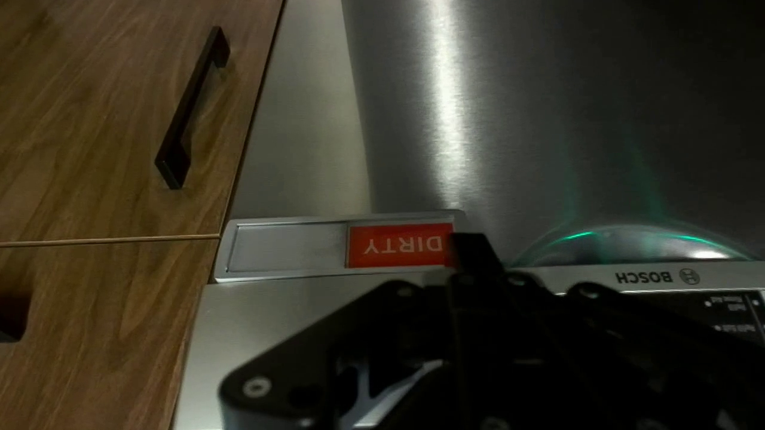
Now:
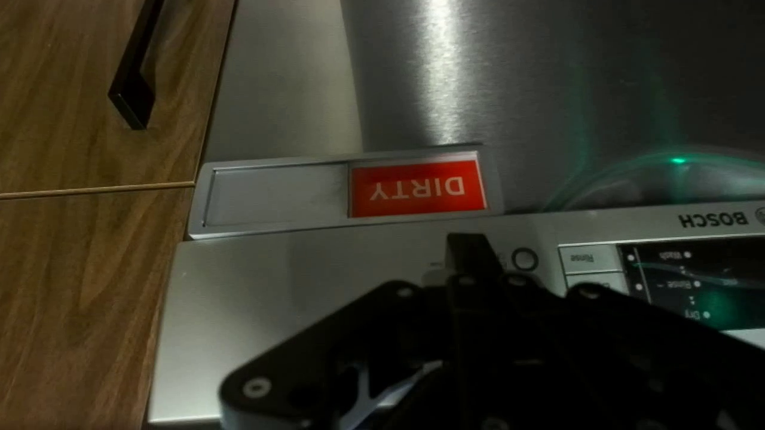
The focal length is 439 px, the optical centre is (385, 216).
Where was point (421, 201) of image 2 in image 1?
[405, 256]
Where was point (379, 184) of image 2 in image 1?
[372, 240]
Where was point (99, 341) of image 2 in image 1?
[134, 366]
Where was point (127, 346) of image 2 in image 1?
[157, 370]
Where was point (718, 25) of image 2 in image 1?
[662, 114]
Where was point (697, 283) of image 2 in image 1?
hidden
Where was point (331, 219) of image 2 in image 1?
[332, 269]
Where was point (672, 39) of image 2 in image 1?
[623, 124]
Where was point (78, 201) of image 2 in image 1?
[122, 248]
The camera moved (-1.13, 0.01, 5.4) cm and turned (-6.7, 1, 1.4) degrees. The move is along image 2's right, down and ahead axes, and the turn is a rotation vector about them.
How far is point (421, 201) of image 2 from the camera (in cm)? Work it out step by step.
Match in image 1: (405, 256)
Lens distortion: small
Without the rotation = (405, 256) rotated by (6.7, -1, -1.4) degrees = (398, 204)
Parallax in x = 398 - 421 = -23 px
Pixels from centre = 398 - 385 = 13 px
Depth = (focal length · move right - pixels from centre · move ahead) / parallax = (439 · (-1.13) - 13 · 5.4) / (-23) = (-496.07 - 70.2) / (-23) = -566.27 / (-23) = 24.6 cm
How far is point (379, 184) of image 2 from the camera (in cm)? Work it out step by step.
Match in image 1: (372, 240)
Lens distortion: small
Without the rotation = (372, 240) rotated by (6.7, -1, -1.4) degrees = (364, 189)
Parallax in x = 364 - 379 = -15 px
Pixels from centre = 364 - 385 = -21 px
Depth = (focal length · move right - pixels from centre · move ahead) / parallax = (439 · (-1.13) - (-21) · 5.4) / (-15) = (-496.07 - (-113.4)) / (-15) = -382.67 / (-15) = 25.5 cm
